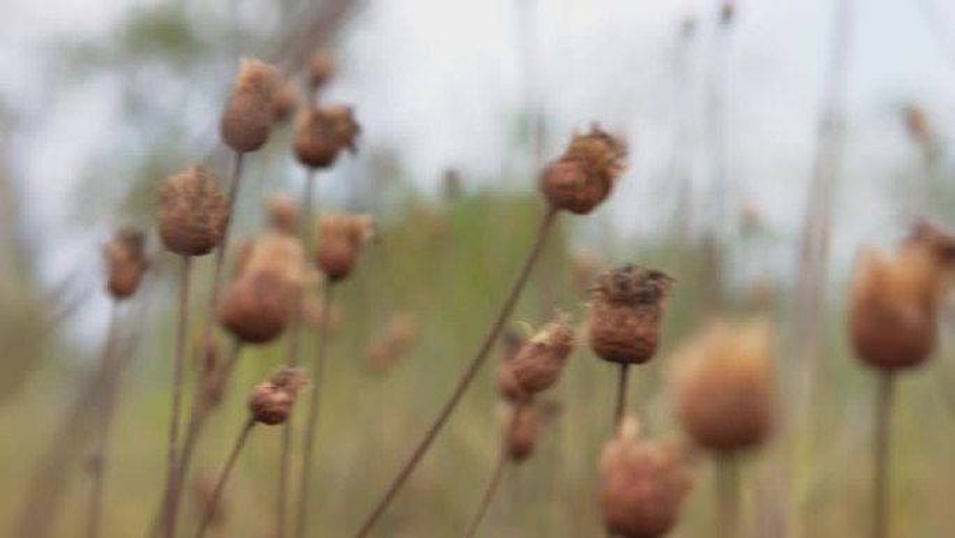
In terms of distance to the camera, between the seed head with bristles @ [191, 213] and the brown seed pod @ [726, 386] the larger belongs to the seed head with bristles.
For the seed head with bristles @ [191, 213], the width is 1.1 cm.
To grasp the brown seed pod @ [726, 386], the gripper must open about 1.1 cm.
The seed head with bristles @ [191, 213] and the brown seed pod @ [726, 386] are 12.4 cm apart.
